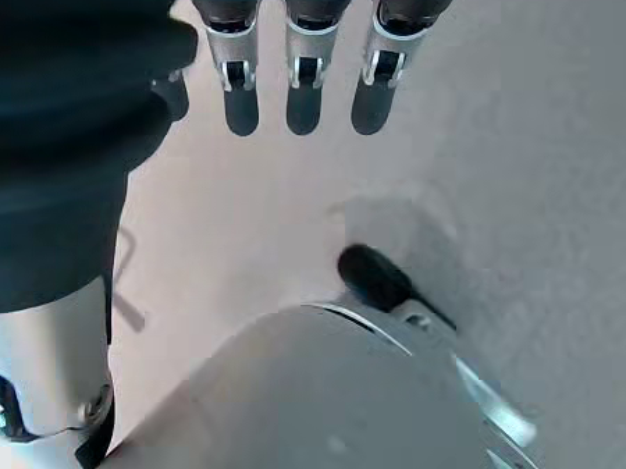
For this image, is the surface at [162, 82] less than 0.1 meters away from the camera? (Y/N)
N
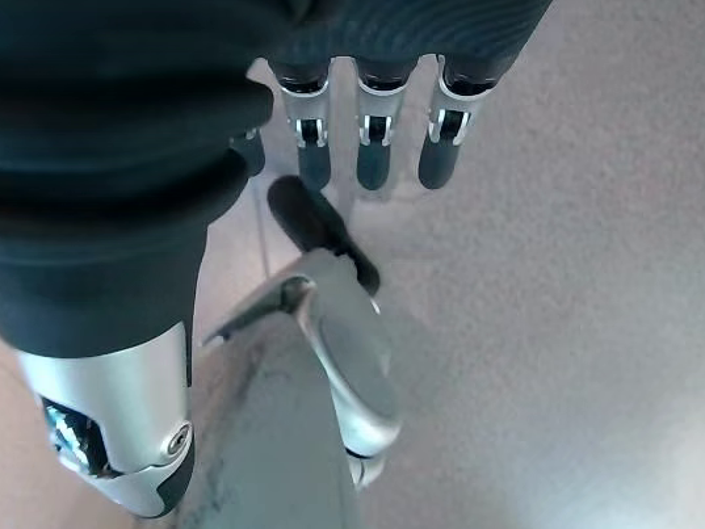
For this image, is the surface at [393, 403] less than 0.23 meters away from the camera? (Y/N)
Y
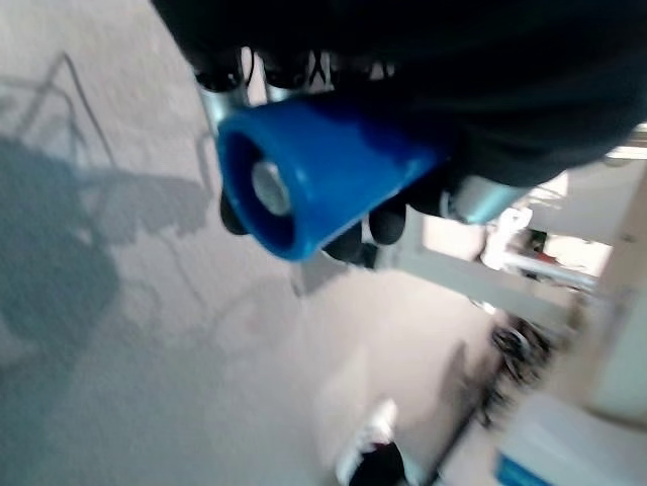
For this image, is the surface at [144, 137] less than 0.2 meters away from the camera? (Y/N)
N
